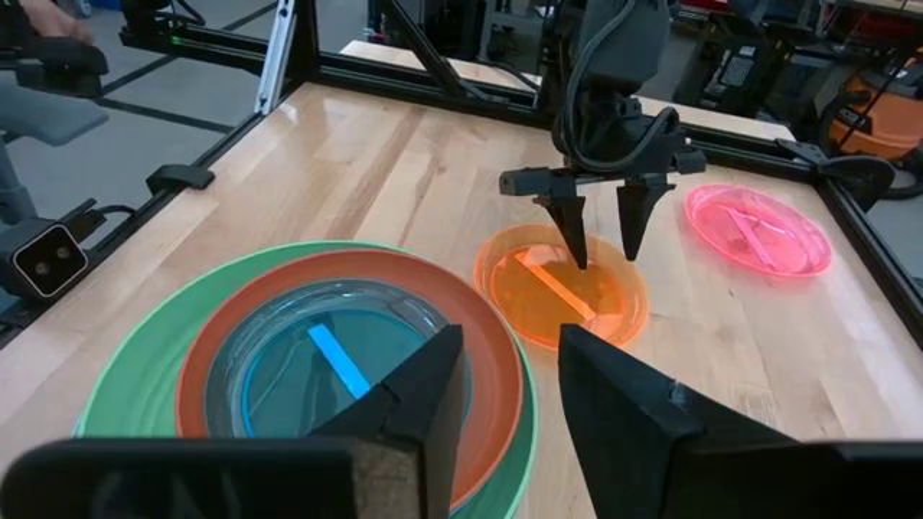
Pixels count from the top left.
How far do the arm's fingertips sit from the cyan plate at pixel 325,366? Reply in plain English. Distance from the fingertips to the cyan plate at pixel 325,366: 0.224 m.
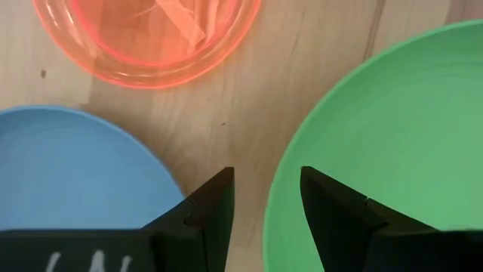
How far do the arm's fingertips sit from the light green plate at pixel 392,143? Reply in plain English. Distance from the fingertips to the light green plate at pixel 392,143: 0.113 m.
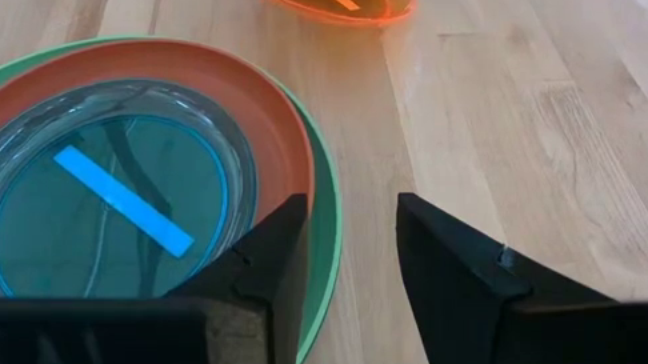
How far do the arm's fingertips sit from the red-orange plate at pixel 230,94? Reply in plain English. Distance from the fingertips to the red-orange plate at pixel 230,94: 0.163 m.
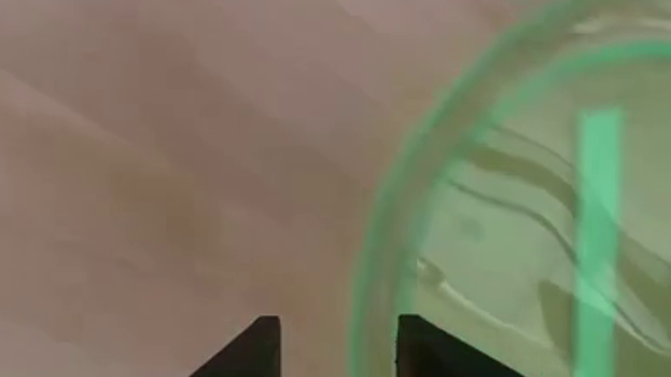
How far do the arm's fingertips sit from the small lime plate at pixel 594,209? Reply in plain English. Distance from the fingertips to the small lime plate at pixel 594,209: 0.088 m.
